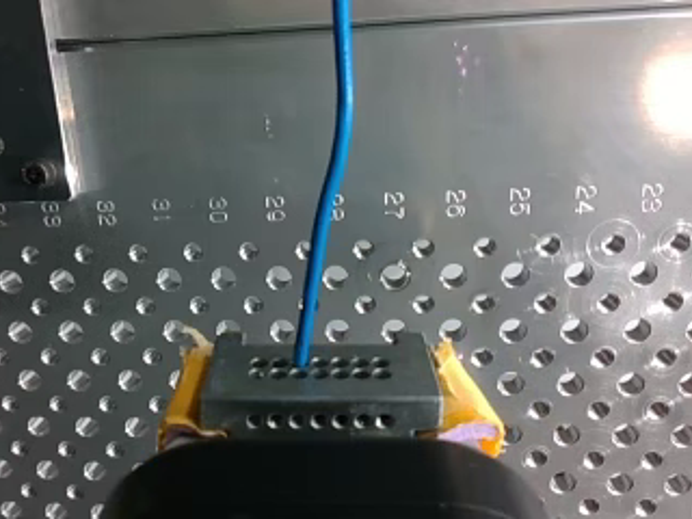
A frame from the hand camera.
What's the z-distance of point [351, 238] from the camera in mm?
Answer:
221 mm.
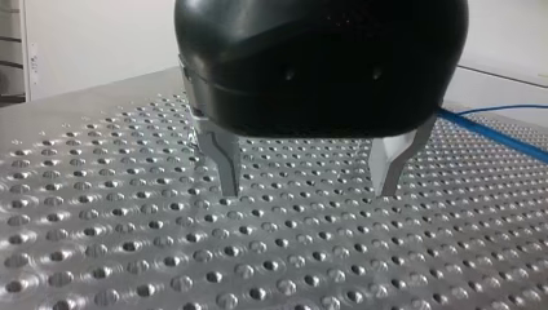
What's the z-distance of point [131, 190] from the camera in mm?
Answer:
217 mm.
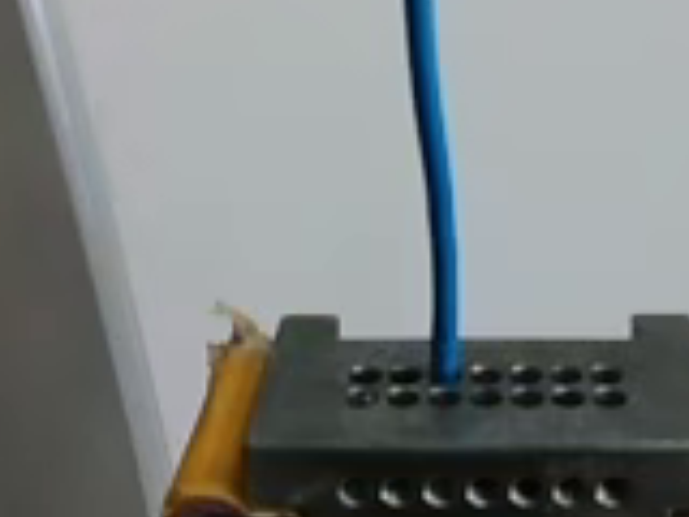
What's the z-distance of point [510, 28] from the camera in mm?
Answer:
1054 mm.
